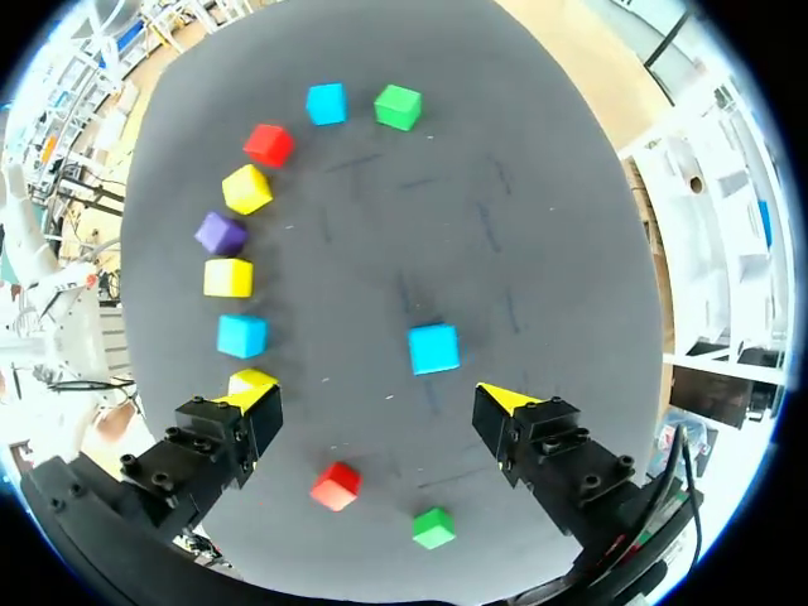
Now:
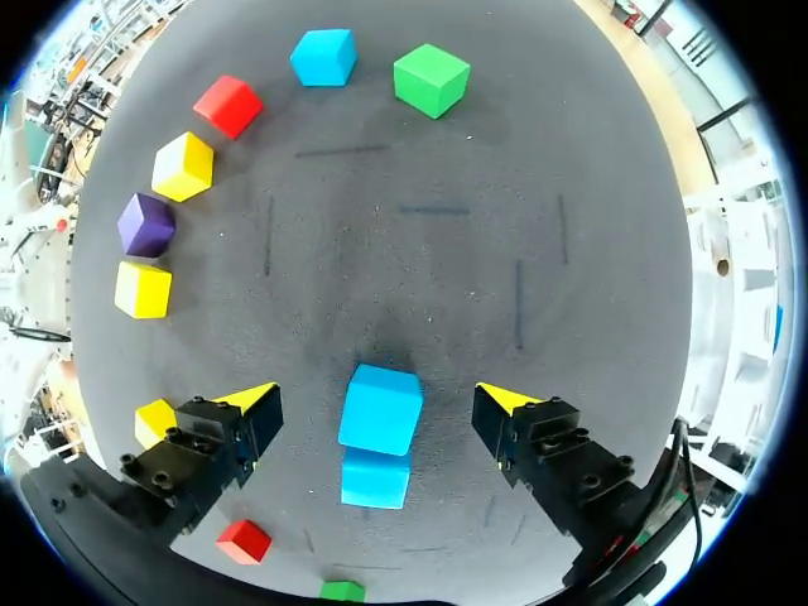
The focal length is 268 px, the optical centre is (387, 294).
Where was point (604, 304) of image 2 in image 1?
[546, 215]
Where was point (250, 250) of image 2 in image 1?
[312, 232]
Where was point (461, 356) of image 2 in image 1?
[458, 262]
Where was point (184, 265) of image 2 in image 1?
[262, 255]
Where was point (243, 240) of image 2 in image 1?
[305, 227]
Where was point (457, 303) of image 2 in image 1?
[446, 232]
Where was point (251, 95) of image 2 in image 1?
[287, 135]
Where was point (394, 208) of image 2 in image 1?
[396, 189]
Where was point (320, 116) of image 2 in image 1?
[335, 144]
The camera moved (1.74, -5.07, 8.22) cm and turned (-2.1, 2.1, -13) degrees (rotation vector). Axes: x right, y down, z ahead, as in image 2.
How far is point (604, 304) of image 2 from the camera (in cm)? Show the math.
In image 1: (546, 215)
Lens distortion: too large to triangulate
Depth ≈ 12.1 cm
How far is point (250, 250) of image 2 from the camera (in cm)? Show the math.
In image 1: (312, 232)
Lens distortion: too large to triangulate
Depth ≈ 13.1 cm
